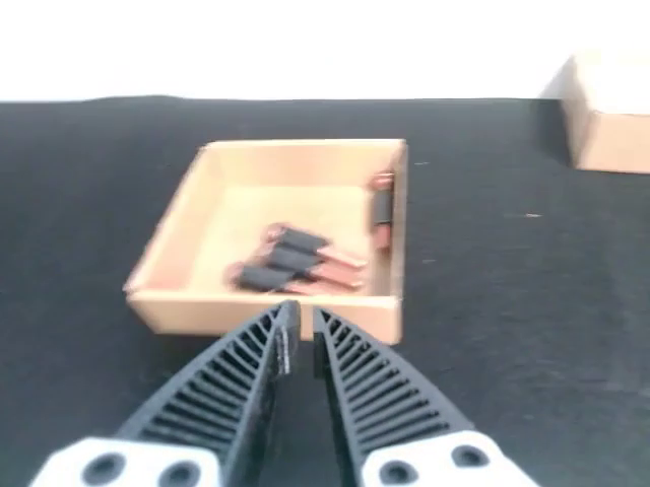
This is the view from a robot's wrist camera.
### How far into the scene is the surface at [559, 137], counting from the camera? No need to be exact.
About 40 cm from the camera.

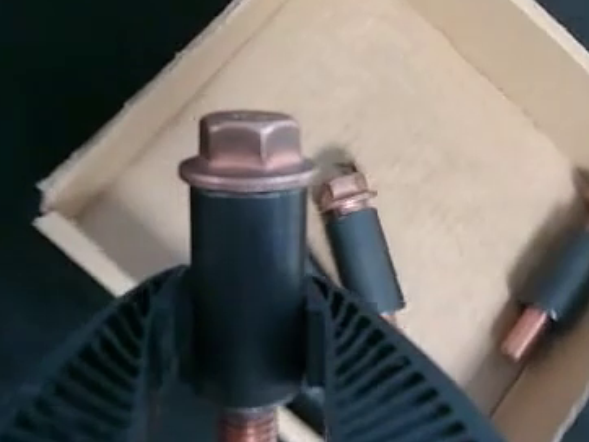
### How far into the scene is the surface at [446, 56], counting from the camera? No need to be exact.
About 28 cm from the camera.

